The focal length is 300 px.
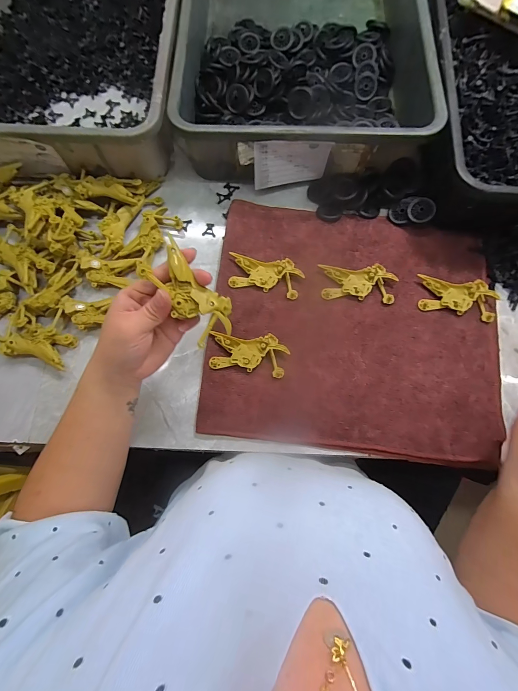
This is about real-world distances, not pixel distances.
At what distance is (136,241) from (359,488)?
1.392 feet

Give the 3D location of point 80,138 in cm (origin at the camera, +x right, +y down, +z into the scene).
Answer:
(-23.3, -27.0, 39.7)

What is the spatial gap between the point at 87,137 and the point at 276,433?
454 millimetres

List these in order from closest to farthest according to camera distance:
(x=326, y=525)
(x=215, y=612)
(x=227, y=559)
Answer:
(x=215, y=612)
(x=227, y=559)
(x=326, y=525)

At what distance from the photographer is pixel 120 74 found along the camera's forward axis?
523 millimetres

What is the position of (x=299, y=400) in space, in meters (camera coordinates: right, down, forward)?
(0.052, 0.071, 0.394)

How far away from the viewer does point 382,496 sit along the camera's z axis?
30.3cm

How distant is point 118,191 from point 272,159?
0.738 ft

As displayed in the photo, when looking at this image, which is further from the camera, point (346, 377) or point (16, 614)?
point (346, 377)

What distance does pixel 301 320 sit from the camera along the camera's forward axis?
42.0 cm

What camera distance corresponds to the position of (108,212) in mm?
449

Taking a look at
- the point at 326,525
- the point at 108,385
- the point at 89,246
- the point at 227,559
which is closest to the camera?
the point at 227,559

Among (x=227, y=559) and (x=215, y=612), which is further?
(x=227, y=559)

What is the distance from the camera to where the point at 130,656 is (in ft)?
0.540

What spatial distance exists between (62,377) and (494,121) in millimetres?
736

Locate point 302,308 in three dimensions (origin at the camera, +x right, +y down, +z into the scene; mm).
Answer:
(61, -51, 424)

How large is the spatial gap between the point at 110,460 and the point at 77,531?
0.071 m

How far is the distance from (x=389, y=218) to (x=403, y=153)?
9.1 cm

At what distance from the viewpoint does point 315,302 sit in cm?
42.4

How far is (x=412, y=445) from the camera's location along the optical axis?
38.2 cm

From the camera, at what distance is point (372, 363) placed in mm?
404

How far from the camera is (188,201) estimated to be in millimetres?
476
